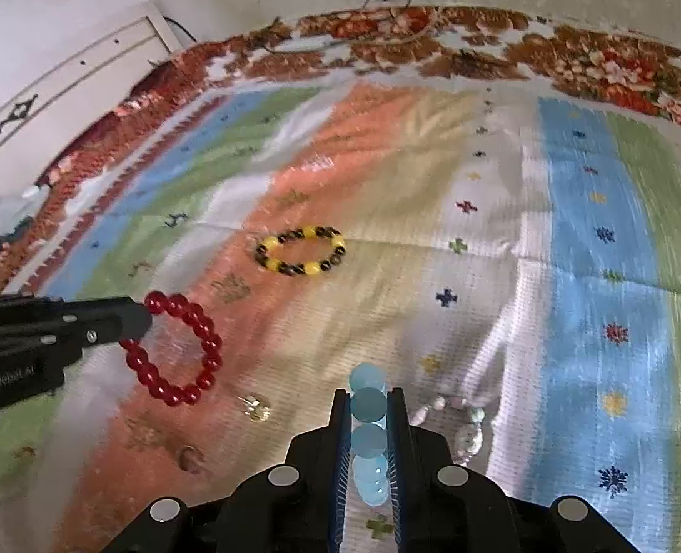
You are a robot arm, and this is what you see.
Operator: Estimate depth: pixel (302,505). Round it.
Robot: Its depth is about 0.07 m.
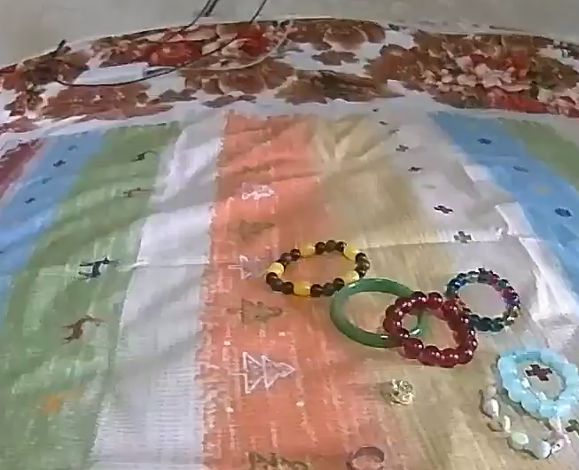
Operator: Estimate depth: pixel (389,202). Round it.
Robot: Its depth is about 0.56 m.
